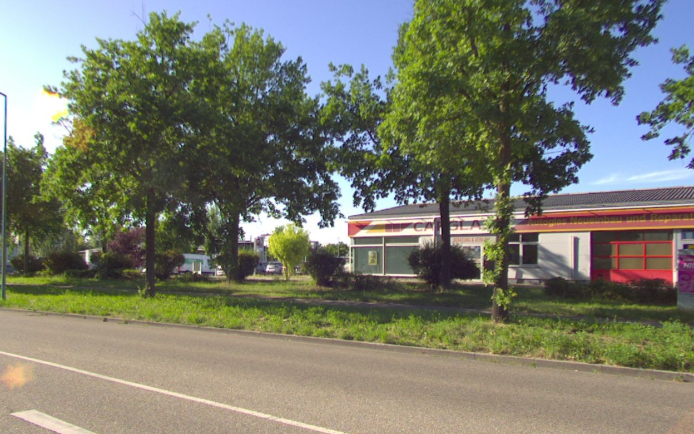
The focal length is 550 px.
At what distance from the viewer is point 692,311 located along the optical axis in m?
15.9

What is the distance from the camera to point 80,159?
1562 cm

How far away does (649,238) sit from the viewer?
28.7 metres

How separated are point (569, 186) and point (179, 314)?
1405 centimetres

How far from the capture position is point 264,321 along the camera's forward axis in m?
13.7

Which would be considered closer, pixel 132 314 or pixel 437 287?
pixel 132 314

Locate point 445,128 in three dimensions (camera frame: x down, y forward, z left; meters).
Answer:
(-2.37, 15.88, -2.67)

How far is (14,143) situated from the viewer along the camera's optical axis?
25.7 metres

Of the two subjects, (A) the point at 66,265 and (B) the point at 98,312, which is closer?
(B) the point at 98,312

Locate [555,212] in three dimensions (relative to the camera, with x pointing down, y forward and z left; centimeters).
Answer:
(-16, 3065, -1087)

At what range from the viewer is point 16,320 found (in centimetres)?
1591

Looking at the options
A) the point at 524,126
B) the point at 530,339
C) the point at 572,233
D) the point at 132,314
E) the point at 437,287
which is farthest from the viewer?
the point at 572,233

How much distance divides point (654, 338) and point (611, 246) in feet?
90.7

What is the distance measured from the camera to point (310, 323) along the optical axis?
43.5 feet

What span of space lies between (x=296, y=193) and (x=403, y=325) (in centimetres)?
1369

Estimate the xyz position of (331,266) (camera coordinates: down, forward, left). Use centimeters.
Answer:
(225, 2593, 78)

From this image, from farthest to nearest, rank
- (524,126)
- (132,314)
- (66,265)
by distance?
(66,265) > (132,314) > (524,126)

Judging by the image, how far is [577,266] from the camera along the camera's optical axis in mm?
29983

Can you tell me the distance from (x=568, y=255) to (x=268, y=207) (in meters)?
16.1

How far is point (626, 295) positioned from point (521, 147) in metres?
7.49

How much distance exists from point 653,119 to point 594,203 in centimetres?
1221

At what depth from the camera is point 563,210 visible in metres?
30.4
